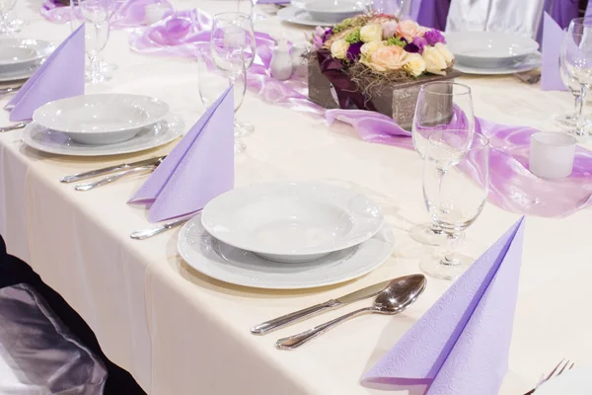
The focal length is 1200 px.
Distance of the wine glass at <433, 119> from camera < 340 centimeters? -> yes
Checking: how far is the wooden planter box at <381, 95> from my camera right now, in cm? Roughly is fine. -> 195 centimeters
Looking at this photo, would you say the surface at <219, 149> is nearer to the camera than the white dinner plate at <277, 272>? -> no
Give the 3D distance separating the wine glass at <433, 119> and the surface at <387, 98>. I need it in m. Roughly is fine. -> 0.39 meters
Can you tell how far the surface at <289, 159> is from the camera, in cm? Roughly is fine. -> 184 centimeters
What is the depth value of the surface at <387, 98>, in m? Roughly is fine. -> 1.95 meters
